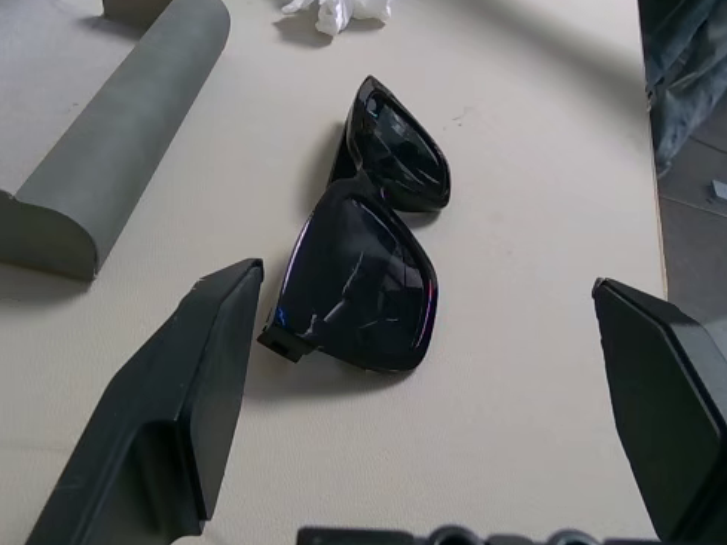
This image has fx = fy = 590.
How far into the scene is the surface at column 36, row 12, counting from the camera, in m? 0.250 meters.
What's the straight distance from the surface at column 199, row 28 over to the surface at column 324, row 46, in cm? 9.0 centimeters.
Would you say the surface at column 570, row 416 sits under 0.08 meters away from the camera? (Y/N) N.
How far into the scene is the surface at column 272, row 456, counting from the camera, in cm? 15.5 centimeters.
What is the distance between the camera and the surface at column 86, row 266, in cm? 16.9 centimeters.
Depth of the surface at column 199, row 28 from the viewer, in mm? 242 millimeters.
